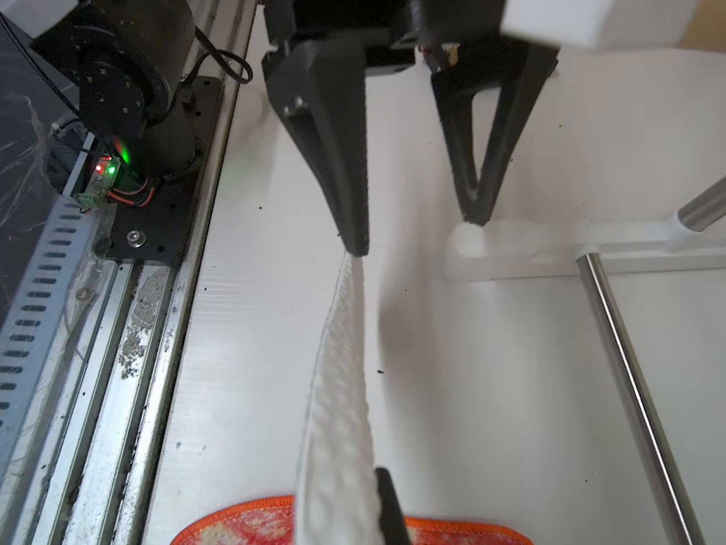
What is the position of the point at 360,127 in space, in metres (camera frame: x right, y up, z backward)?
(-0.001, 0.052, -0.145)

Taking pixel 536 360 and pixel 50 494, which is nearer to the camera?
pixel 50 494

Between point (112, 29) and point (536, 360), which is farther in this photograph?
point (536, 360)

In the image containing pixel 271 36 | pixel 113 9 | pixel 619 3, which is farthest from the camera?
pixel 113 9

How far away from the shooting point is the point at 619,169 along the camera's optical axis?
403 mm

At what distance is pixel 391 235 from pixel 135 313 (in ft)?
0.727

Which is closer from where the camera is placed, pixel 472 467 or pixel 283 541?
pixel 283 541

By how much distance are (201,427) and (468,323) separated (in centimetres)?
22.1

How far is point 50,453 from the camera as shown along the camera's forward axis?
240 millimetres

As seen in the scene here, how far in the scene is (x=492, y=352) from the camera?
0.998 ft

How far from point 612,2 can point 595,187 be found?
14.47 inches

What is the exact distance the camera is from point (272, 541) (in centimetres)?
22.9

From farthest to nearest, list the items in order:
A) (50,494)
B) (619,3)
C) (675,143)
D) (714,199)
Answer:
(675,143)
(714,199)
(50,494)
(619,3)

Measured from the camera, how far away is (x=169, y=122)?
285 millimetres

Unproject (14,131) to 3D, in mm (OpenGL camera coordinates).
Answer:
(-323, 121, -337)

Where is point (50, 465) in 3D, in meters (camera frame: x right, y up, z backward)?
(-0.209, -0.120, -0.237)

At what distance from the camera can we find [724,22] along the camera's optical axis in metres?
0.540

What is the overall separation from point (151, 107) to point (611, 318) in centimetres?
38.6

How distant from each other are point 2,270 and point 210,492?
0.765 ft

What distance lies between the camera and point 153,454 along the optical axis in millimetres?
249

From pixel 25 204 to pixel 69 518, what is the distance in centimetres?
23.8

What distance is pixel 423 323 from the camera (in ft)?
1.011

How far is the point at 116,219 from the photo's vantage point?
30.6 centimetres
